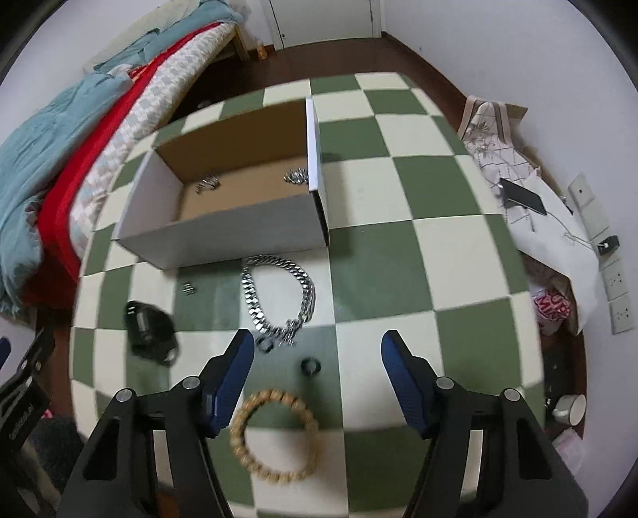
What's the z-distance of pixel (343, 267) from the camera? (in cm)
Estimated at 19.0 centimetres.
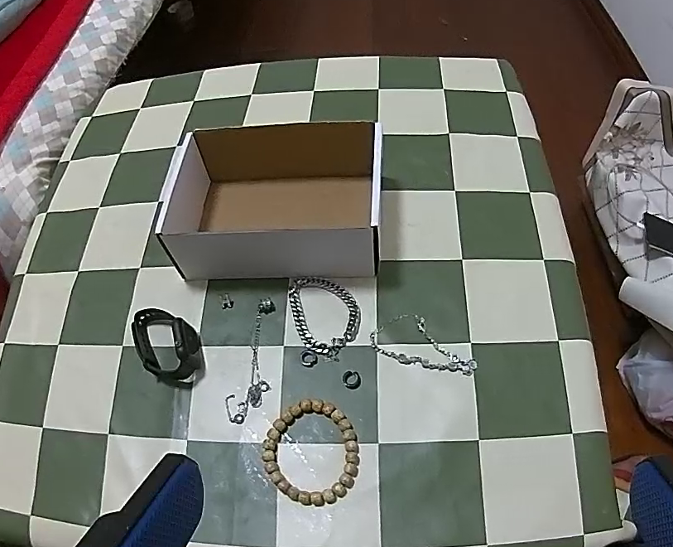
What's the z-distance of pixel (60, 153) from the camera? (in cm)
Estimated at 61.1 centimetres.
